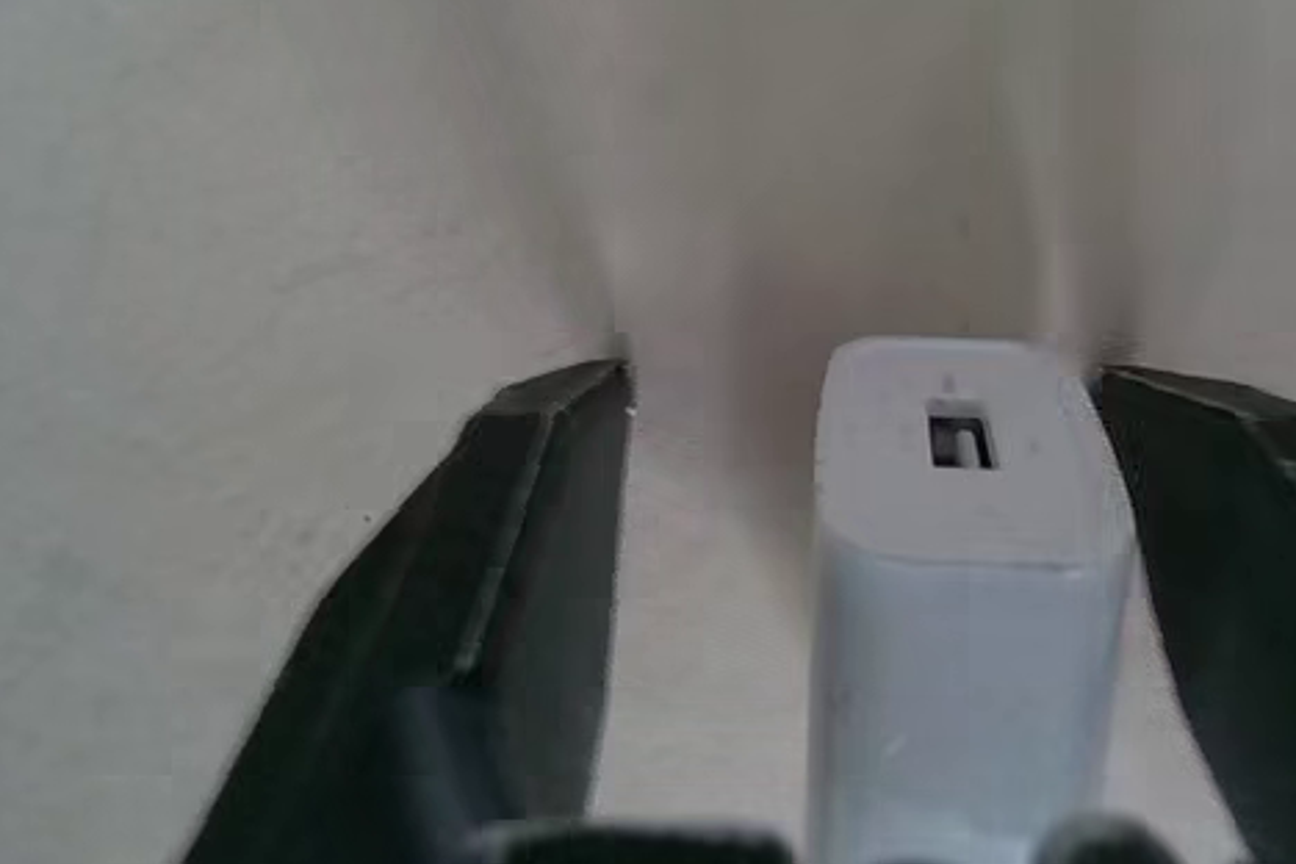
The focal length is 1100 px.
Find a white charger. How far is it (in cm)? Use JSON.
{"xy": [973, 510], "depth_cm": 8.0}
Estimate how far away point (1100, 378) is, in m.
0.11
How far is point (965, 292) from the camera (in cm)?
10.6
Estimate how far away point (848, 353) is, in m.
0.09
